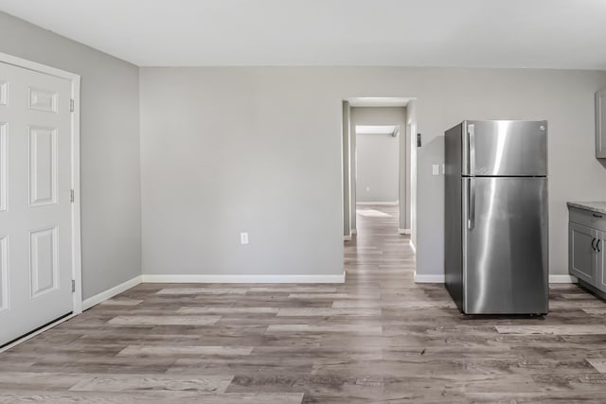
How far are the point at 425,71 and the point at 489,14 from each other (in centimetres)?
149

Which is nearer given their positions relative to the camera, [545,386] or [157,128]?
[545,386]

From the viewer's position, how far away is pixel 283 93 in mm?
4465

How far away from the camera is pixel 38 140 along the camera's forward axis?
3158mm

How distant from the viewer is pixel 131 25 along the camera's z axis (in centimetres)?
319

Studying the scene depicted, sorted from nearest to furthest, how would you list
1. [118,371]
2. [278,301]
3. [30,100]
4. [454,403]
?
[454,403]
[118,371]
[30,100]
[278,301]

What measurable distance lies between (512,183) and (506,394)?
5.64 ft

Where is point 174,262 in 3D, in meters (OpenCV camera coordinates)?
(-1.37, 0.65, 4.62)

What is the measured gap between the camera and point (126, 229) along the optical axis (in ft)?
14.1

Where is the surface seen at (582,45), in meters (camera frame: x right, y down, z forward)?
(2.33, -1.30, 3.60)

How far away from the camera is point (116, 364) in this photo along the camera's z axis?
2.63 m

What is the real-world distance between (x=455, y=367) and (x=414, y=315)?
0.95m

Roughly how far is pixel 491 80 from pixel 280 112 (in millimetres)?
2177

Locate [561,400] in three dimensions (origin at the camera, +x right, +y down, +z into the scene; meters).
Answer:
(1.29, 1.00, 2.17)

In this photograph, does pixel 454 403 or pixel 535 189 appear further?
pixel 535 189

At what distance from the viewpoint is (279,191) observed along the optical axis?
14.8ft

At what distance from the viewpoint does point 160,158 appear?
4566mm

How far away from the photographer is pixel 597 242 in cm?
387

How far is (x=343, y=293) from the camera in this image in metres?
4.17

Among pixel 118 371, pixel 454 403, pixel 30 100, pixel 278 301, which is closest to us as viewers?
pixel 454 403

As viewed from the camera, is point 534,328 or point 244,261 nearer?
point 534,328

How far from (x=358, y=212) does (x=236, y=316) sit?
29.5ft

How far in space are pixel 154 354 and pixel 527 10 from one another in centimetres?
331
